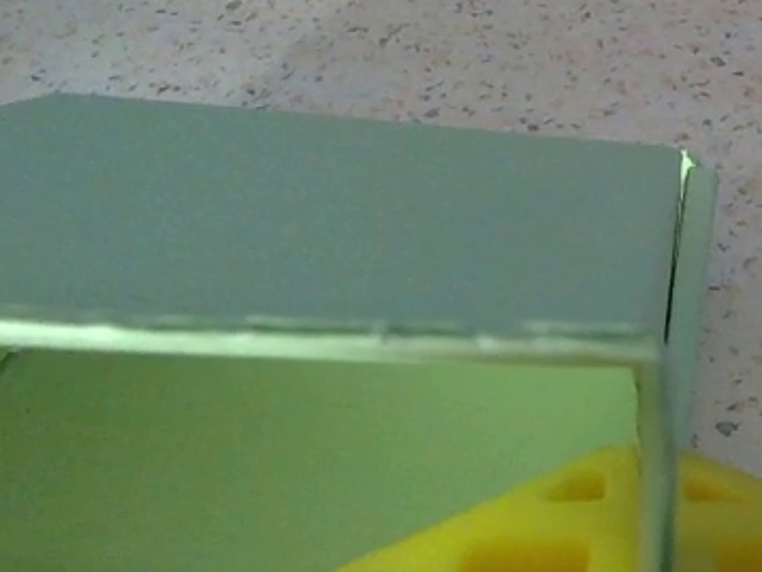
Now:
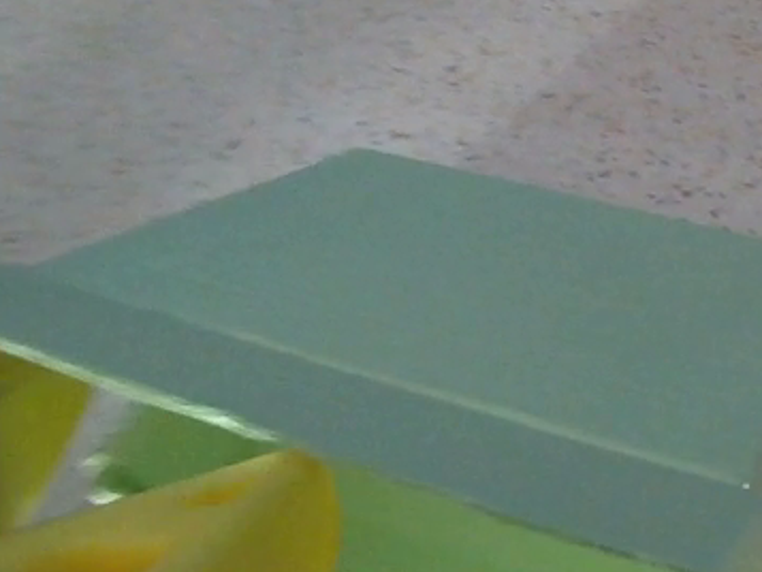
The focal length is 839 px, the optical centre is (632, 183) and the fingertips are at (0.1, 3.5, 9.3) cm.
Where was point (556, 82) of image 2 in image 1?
[365, 12]
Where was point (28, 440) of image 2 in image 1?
out of view
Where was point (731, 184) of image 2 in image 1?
[585, 112]
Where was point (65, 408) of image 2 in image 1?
out of view
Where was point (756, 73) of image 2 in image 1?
out of view
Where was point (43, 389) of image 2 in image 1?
out of view
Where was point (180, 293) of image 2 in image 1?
out of view
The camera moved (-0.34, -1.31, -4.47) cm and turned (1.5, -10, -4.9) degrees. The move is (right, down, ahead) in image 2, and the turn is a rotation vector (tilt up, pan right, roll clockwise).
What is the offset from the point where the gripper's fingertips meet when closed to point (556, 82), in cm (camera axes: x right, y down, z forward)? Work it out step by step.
In image 1: (365, 12)
Lens distortion: small
With the camera's turn undone = (365, 12) rotated by (-1.5, 10, 4.9) degrees = (534, 26)
Parallax in y = 26 − 82 = -56 px
Pixels from centre = 26 − 183 = -157 px
Depth = (focal length × move down − pixels from centre × move ahead) / parallax = (839 × (-1.31) − (-157) × (-4.47)) / (-56) = (-1099.09 − 701.79) / (-56) = -1800.88 / (-56) = 32.2 cm
Right of the camera = (x − centre x) × depth / focal length = (556 − 632) × 32.2 / 839 = -2.9 cm
Down from the camera = (y − centre y) × depth / focal length = (82 − 183) × 32.2 / 839 = -3.9 cm
Offset = (right, down, depth) − fingertips = (-2.9, -3.9, 32.2) − (0.1, 3.5, 9.3) = (-3.0, -7.4, 22.9) cm
Between the fingers? no
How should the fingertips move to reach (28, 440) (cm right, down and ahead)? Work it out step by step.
In image 1: out of view, so can't triangulate
Depth ≈ 14.8 cm
Right of the camera ≈ -10.8 cm
Down from the camera ≈ 4.6 cm
Offset = (right, down, depth) − fingertips = (-10.8, 4.6, 14.8) − (0.1, 3.5, 9.3) = (-10.9, 1.1, 5.5) cm
Between the fingers? no
